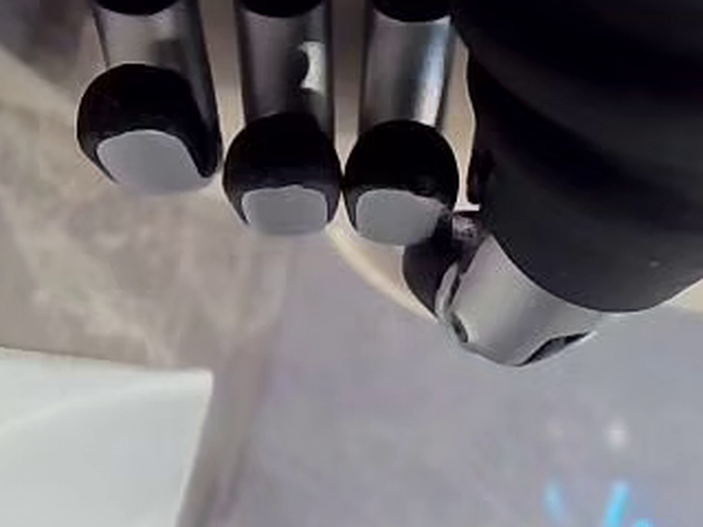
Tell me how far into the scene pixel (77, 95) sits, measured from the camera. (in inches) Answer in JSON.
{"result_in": 5.2}
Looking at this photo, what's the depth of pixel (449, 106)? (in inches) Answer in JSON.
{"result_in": 4.5}
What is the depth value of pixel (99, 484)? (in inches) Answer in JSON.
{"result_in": 7.6}
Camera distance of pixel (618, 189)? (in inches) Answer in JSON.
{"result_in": 2.6}
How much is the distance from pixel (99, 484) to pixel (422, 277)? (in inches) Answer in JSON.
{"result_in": 5.1}
